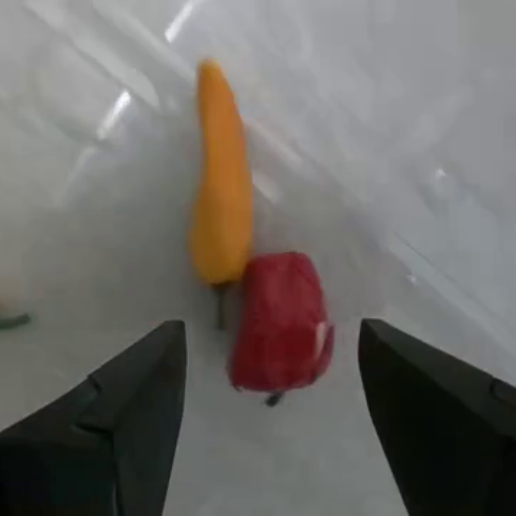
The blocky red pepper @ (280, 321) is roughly 2.3 centimeters across.
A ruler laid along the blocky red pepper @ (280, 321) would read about 3.6 centimeters.
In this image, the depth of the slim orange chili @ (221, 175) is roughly 11.3 centimeters.
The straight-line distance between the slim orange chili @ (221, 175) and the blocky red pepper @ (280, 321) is 3.8 centimeters.
